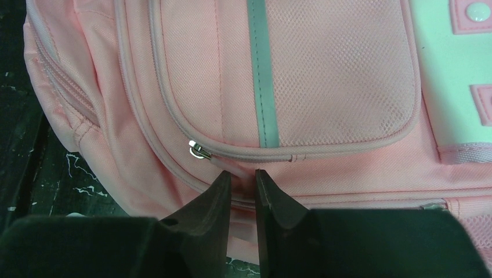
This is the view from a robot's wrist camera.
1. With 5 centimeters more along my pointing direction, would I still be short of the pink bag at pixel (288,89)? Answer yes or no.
No.
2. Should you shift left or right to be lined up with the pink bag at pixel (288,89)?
Right.
